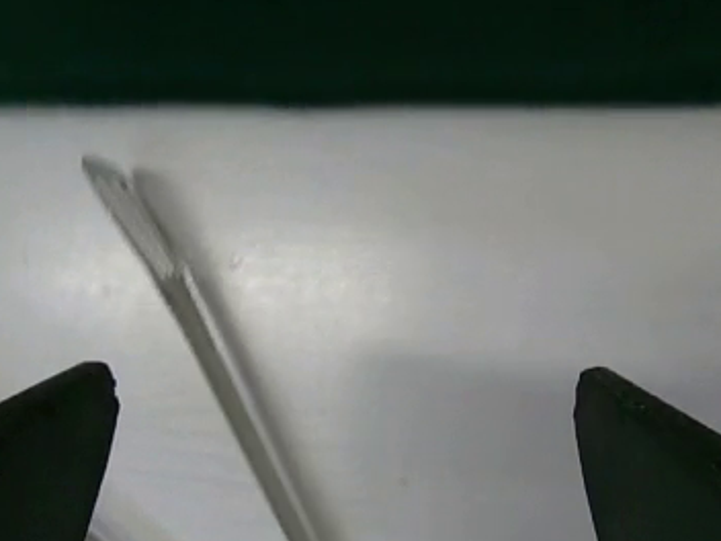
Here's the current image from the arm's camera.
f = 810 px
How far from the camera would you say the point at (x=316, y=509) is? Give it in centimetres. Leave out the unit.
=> 30.6
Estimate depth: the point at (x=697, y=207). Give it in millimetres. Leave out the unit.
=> 290
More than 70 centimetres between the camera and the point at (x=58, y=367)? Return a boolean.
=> False
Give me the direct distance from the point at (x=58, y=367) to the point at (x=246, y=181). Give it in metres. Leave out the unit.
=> 0.107
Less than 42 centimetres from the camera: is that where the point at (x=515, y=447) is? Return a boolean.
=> True
